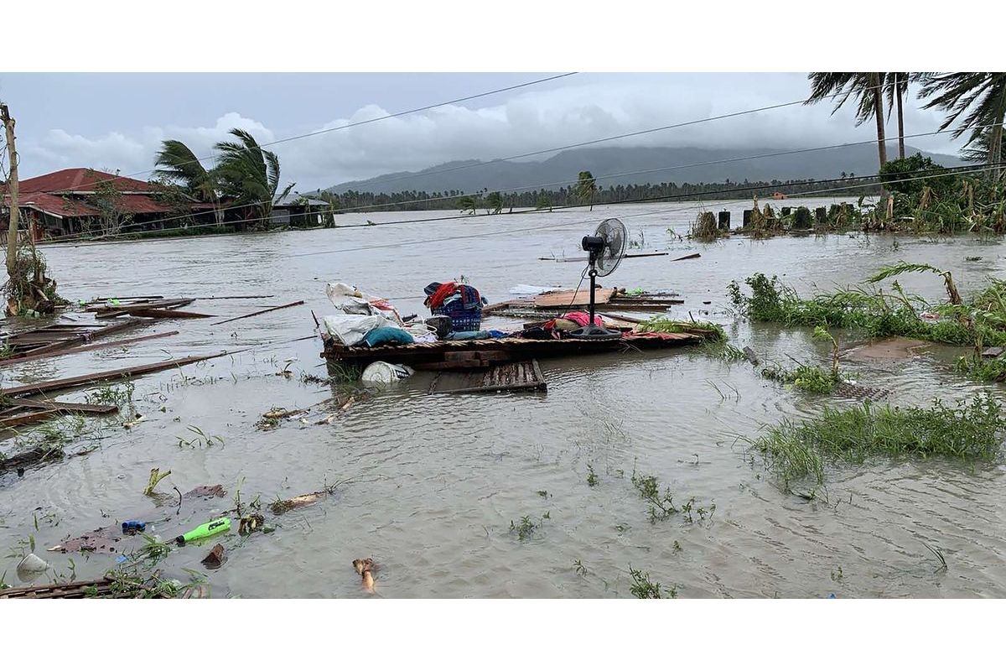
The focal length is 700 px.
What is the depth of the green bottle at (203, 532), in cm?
430.5
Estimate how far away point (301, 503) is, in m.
4.666
